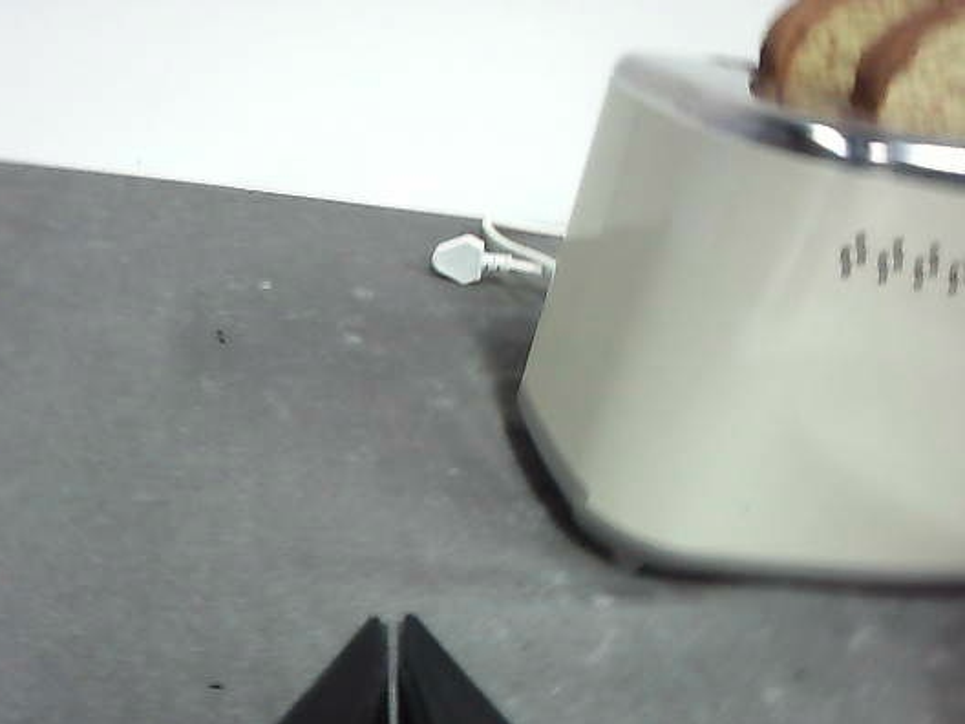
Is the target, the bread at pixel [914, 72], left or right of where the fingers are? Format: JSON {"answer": "right"}
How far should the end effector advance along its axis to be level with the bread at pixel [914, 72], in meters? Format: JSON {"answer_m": 0.21}
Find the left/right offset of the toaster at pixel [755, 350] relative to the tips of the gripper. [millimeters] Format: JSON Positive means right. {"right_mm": 124}
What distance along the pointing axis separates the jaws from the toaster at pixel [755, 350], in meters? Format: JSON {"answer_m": 0.17}
